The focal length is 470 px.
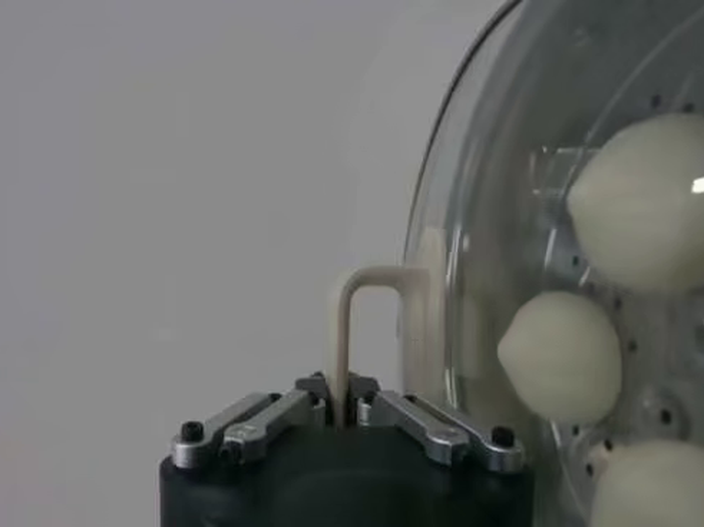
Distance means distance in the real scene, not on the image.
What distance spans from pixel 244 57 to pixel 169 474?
0.428 m

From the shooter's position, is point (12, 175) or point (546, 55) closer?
point (546, 55)

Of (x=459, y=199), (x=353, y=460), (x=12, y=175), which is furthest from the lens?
(x=12, y=175)

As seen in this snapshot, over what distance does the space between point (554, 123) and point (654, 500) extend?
0.198 metres

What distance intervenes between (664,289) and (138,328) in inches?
16.75

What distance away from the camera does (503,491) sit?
143mm

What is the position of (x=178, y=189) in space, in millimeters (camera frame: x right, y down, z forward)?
(-174, -74, 459)

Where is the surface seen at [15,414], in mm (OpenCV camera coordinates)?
(-334, 150, 439)

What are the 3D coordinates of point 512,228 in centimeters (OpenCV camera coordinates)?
(10.3, -2.3, 31.4)

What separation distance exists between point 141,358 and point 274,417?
0.339 m

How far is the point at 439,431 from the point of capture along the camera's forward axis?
0.163m

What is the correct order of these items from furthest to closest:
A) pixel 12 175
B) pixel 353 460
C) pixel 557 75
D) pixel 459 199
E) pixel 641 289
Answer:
pixel 12 175 → pixel 459 199 → pixel 557 75 → pixel 641 289 → pixel 353 460

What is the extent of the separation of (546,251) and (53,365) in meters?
0.454

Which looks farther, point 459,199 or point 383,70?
point 383,70

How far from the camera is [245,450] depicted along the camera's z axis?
14.9 centimetres

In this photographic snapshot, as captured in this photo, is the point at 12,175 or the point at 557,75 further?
the point at 12,175

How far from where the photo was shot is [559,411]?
26.7cm

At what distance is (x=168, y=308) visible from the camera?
45.7cm

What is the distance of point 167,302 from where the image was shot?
45.7cm

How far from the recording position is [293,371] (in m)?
0.471

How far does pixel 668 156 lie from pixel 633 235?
0.114 ft

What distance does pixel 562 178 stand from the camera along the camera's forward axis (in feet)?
0.974

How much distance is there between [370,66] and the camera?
484 mm
